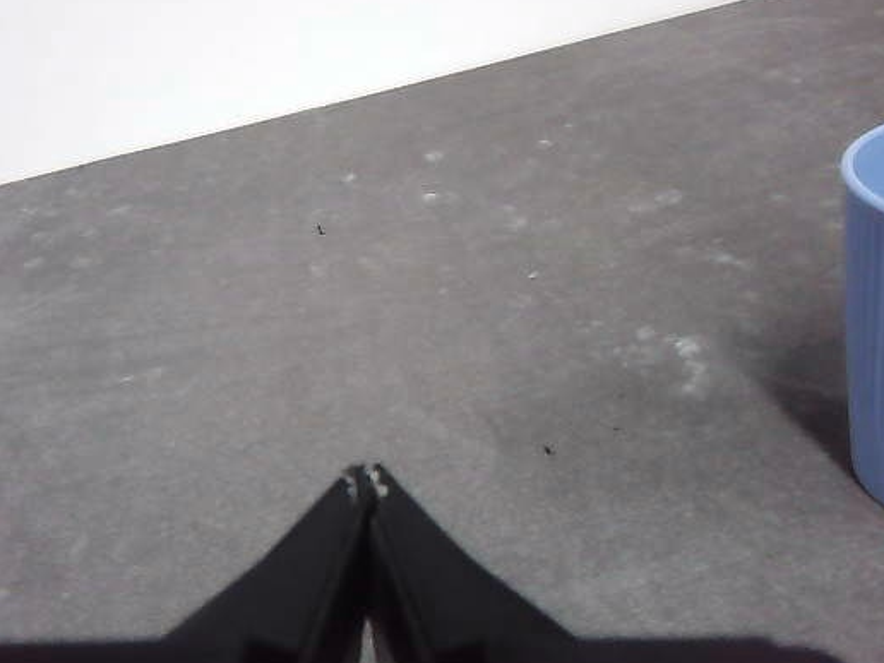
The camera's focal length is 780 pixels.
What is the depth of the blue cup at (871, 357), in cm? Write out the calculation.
Real size ≈ 11.5 cm
Opposite edges: (871, 131), (871, 494)
Size in the image = 494 - 131 = 363 px
Depth = focal length * real size / size in the image = 780 * 11.5 / 363 = 24.7 cm
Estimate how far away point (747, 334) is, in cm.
33.3
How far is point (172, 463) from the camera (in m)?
0.340
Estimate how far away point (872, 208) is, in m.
0.200
